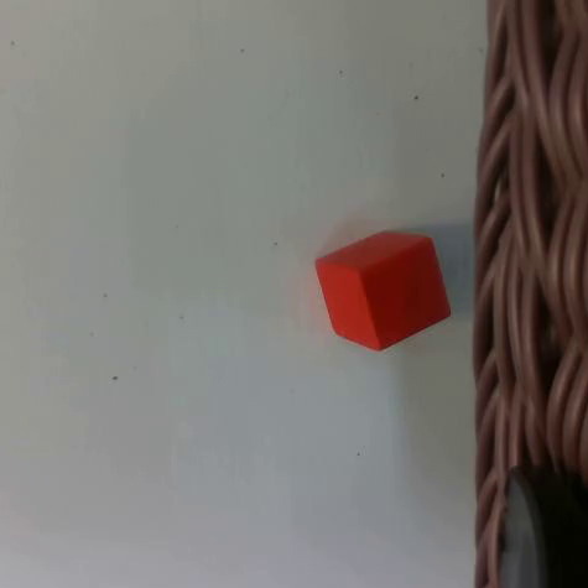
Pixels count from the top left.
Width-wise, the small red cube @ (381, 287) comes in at 1.5 inches.
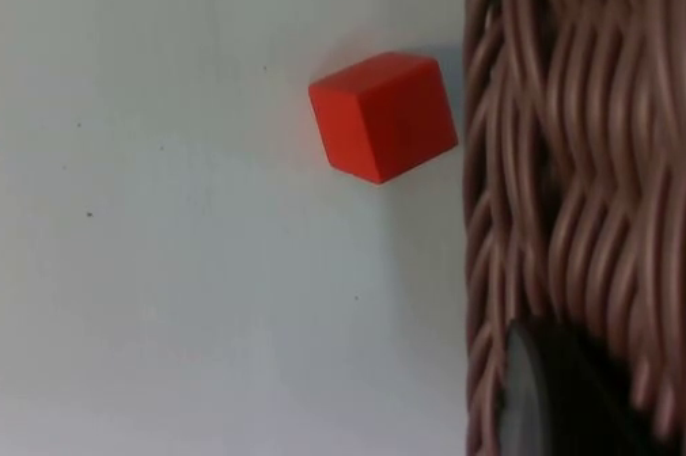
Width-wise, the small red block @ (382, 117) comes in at 1.6 inches.
